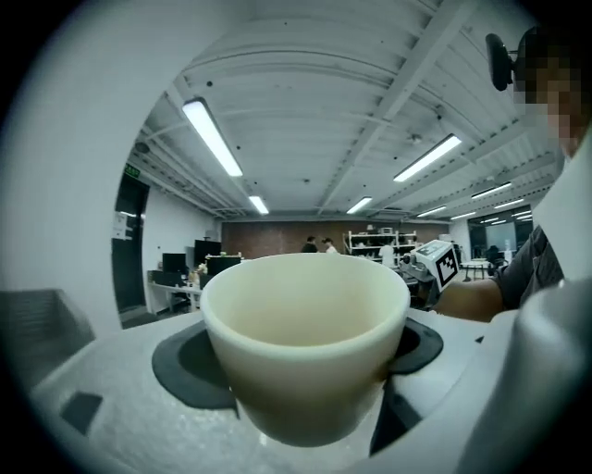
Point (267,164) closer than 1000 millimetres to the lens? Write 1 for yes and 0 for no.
0
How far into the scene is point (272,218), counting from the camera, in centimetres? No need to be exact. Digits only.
469
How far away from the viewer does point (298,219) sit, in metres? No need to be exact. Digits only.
4.77
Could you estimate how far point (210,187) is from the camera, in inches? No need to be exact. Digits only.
99
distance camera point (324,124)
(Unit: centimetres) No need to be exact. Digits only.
143
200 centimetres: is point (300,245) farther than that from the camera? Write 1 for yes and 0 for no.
1
